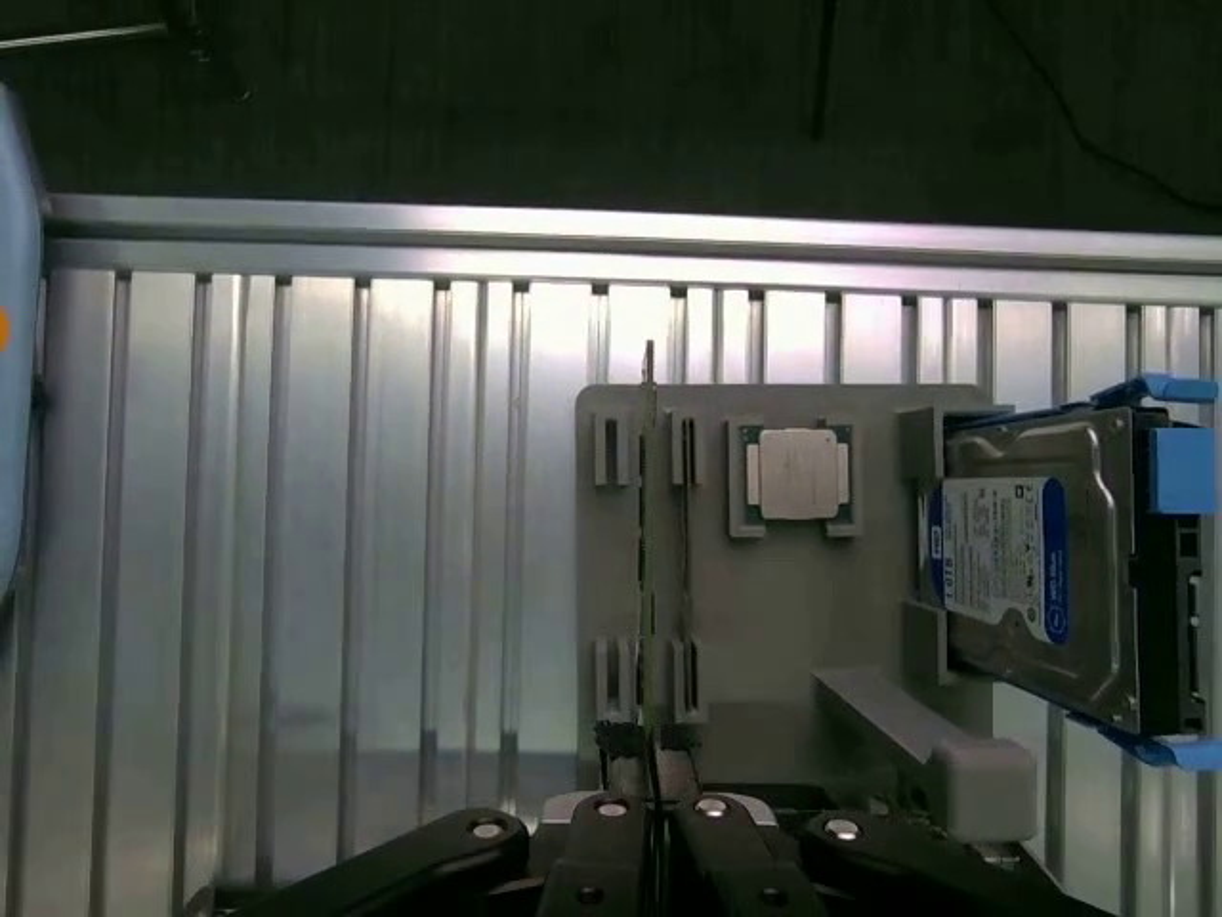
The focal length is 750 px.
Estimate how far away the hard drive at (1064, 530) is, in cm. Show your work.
True size: about 10.3 cm
Endpoints: (1060, 705), (1068, 409)
Size in the image = sqrt((1068 - 1060)^2 + (705 - 409)^2) = 296 px
Depth = focal length * true size / size in the image = 750 * 10.3 / 296 = 26.1 cm
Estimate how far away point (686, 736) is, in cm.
34.3
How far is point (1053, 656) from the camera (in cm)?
26.2
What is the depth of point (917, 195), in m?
1.271
